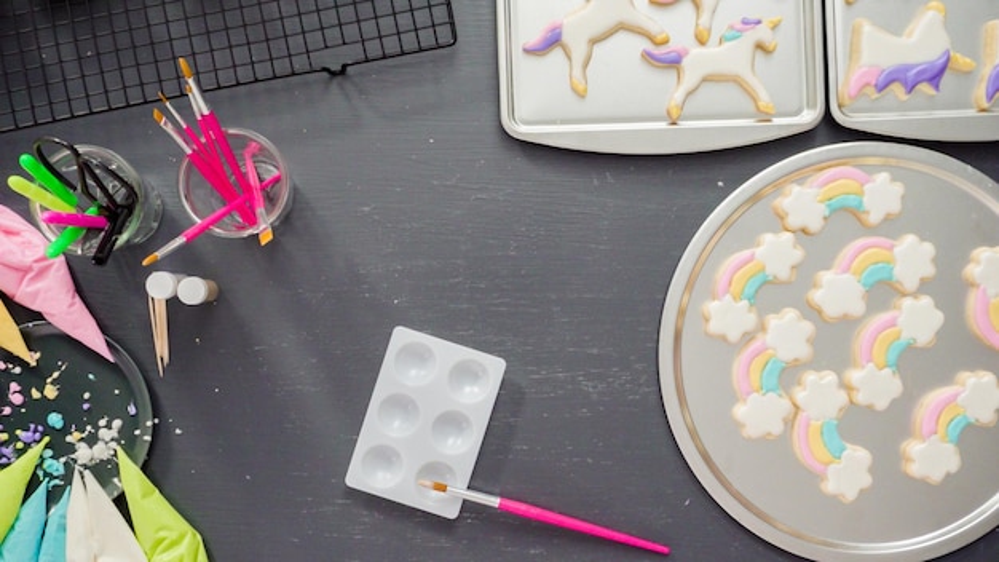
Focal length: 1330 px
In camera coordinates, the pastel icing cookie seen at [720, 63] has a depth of 97.7 centimetres.
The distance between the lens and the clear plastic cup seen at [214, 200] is 97.8 centimetres.
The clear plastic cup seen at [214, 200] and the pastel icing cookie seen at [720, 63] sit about 38.6 centimetres from each other.
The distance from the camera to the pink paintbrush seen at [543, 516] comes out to 96.8 centimetres.
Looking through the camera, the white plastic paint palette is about 97.9 centimetres away.
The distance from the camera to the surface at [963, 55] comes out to 98.0 centimetres.
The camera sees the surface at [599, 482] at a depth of 98.3 centimetres.
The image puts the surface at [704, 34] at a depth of 98.0 centimetres.
